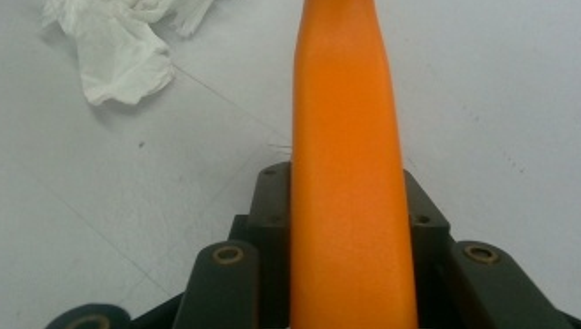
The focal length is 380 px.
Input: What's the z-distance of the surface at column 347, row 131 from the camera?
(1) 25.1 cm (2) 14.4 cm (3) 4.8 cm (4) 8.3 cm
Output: (4)
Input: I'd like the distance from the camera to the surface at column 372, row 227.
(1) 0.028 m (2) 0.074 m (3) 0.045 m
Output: (2)
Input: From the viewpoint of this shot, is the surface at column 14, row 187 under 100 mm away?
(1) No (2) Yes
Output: (1)
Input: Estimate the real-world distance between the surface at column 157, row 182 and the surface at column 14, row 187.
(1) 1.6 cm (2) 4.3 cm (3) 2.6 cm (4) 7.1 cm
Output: (4)
